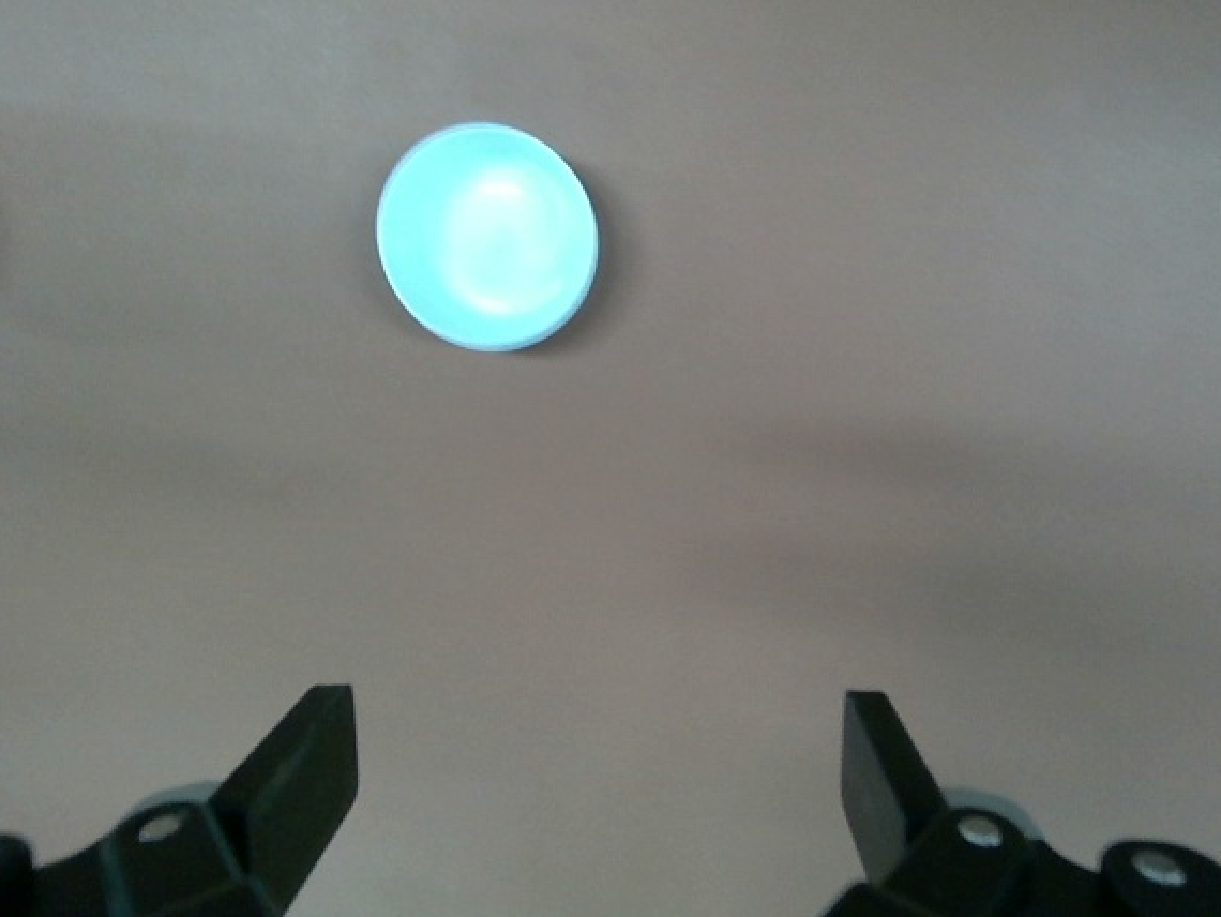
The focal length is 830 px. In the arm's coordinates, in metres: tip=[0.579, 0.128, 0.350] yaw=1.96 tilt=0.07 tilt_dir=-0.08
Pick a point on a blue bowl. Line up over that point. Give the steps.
Blue bowl: pixel (487, 236)
Where the gripper would land: (657, 403)
Error right in the picture ≈ -0.099 m
Error up in the picture ≈ 0.101 m
Picture right, in the arm's axes = (cos(yaw), sin(yaw)) = (cos(1.96), sin(1.96)) = (-0.379, 0.925)
Picture up, in the arm's axes = (-sin(yaw), cos(yaw)) = (-0.925, -0.379)
Move = error right × picture right + error up × picture up = -0.099 × (-0.379, 0.925) + 0.101 × (-0.925, -0.379) = (-0.056, -0.130) m
Goal = tip + move = (0.579, 0.128) + (-0.056, -0.130) = (0.523, -0.002) m
Distance to move = √((-0.056)² + (-0.130)²) = 0.142 m
Already lined up (within 0.02 m)? 0.142 ≥ 0.02, so no
